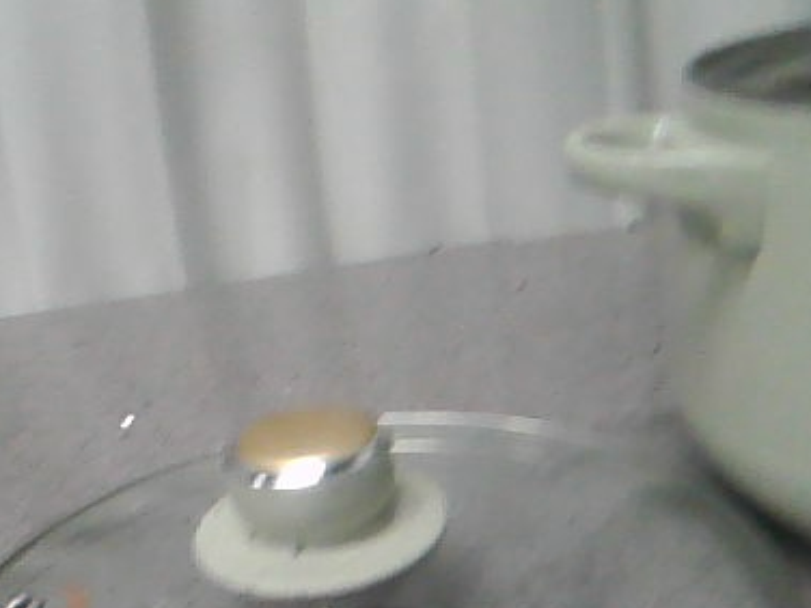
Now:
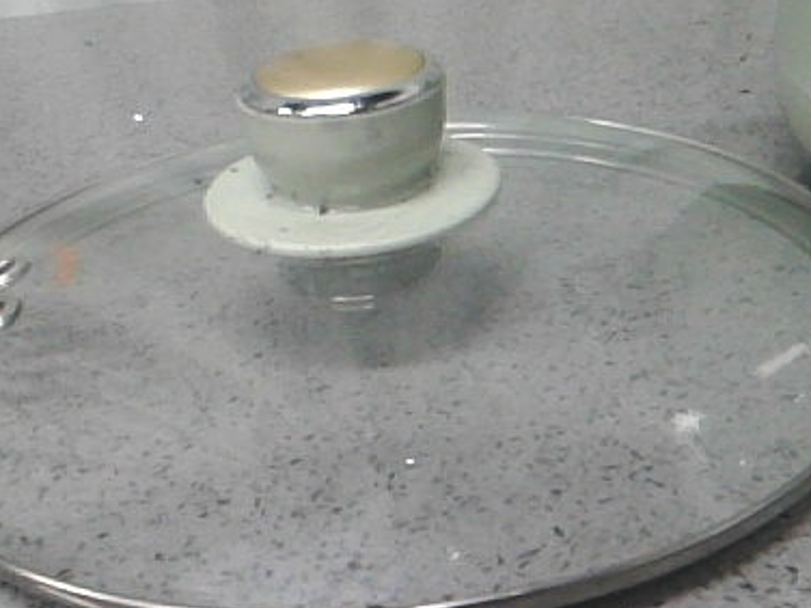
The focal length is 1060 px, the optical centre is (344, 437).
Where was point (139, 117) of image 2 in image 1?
[129, 419]
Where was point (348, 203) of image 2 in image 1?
[319, 543]
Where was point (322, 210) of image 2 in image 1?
[297, 550]
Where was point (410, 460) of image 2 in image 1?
out of view
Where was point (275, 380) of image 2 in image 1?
out of view
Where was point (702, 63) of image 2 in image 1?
[621, 355]
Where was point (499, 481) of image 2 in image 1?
out of view
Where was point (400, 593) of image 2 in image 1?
out of view
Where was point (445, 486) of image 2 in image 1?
out of view
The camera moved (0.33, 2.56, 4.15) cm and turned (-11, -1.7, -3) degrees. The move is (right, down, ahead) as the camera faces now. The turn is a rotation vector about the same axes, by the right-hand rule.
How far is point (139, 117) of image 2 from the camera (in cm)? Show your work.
Same point in image 1: (129, 419)
Lens distortion: small
Corrected for the turn = (129, 419) rotated by (11, 1.7, 3) degrees = (164, 202)
Shift in y = 202 - 117 = 85 px
Pixels from centre = 202 - 437 = -235 px
Depth = (focal length * move down - pixels from centre * move ahead) / shift = (1060 * 2.56 - (-235) * 4.15) / 85 = (2713.6 - (-975.25)) / 85 = 3688.85 / 85 = 43.4 cm
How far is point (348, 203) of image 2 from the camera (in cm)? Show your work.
Same point in image 1: (319, 543)
Lens distortion: small
Corrected for the turn = (319, 543) rotated by (11, 1.7, 3) degrees = (350, 338)
Shift in y = 338 - 203 = 135 px
Pixels from centre = 338 - 437 = -99 px
Depth = (focal length * move down - pixels from centre * move ahead) / shift = (1060 * 2.56 - (-99) * 4.15) / 135 = (2713.6 - (-410.85)) / 135 = 3124.45 / 135 = 23.1 cm
